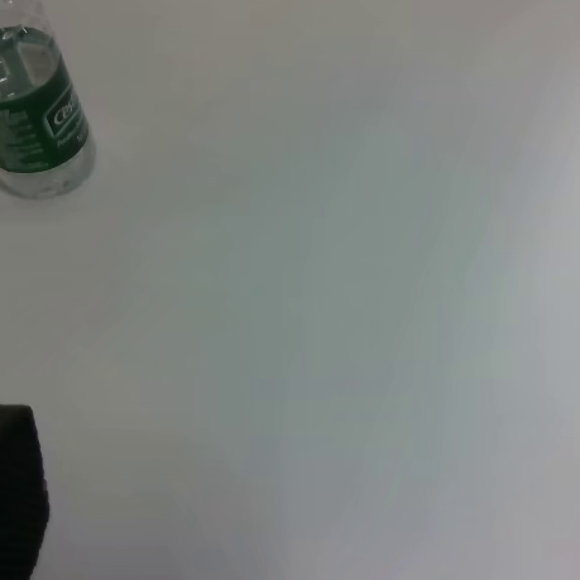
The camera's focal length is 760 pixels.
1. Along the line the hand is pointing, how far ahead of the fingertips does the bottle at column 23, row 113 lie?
Close to 11.8 in.
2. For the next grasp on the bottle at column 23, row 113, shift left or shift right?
The bottle at column 23, row 113? left.
